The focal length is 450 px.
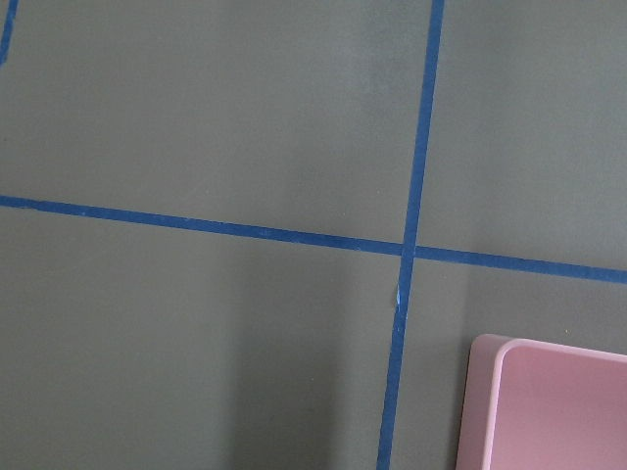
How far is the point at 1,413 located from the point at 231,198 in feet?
0.91

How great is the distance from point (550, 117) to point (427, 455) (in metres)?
0.29

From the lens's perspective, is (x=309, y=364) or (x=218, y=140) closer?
(x=309, y=364)

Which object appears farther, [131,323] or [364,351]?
[131,323]

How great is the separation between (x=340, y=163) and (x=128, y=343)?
24.0cm

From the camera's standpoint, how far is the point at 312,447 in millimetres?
367

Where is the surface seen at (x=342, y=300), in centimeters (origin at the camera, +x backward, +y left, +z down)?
(-37.5, -2.3, 5.5)

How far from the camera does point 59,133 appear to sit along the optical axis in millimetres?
419

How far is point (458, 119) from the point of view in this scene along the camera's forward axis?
0.38 metres

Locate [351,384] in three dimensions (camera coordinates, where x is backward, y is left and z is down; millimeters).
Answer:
(-368, -30, 123)

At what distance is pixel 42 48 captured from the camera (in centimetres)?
43.0

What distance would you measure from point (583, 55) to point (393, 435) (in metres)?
0.34

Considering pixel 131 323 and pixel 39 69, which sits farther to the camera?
pixel 39 69

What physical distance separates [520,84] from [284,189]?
0.703 feet

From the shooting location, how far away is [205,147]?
401 millimetres

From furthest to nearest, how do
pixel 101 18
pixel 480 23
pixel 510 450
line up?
pixel 101 18, pixel 480 23, pixel 510 450

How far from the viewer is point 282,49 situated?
401 millimetres

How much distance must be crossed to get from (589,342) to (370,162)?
22.2cm

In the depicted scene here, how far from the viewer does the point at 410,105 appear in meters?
0.38

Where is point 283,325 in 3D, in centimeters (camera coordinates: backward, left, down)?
(-37.9, 2.6, 7.7)

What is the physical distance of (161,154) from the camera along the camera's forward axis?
406mm

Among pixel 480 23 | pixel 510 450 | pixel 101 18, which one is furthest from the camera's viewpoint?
pixel 101 18

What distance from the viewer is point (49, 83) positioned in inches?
16.75
